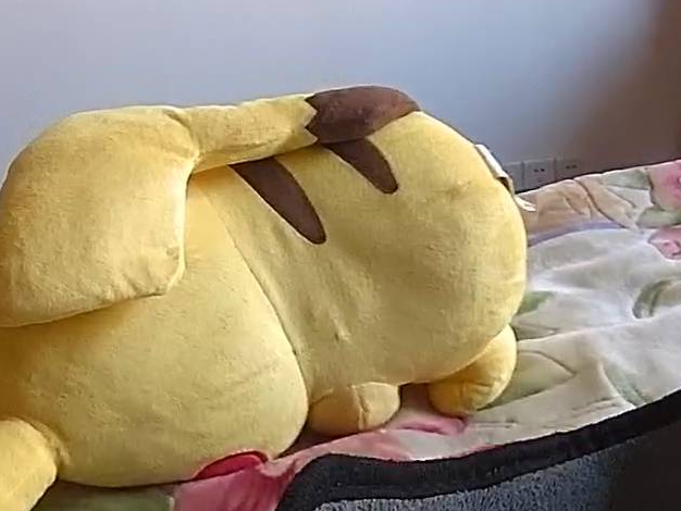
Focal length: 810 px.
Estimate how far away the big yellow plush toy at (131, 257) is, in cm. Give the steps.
Physical span ≈ 22.5 cm
Endpoints: (83, 113), (204, 470)
Span in pixels = √((204 − 83)² + (470 − 113)²) = 377 px
Depth = focal length × physical span ÷ span in pixels = 810 × 22.5 ÷ 377 = 48.3 cm
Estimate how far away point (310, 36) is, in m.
1.421
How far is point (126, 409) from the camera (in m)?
0.448
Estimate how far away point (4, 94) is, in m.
1.322
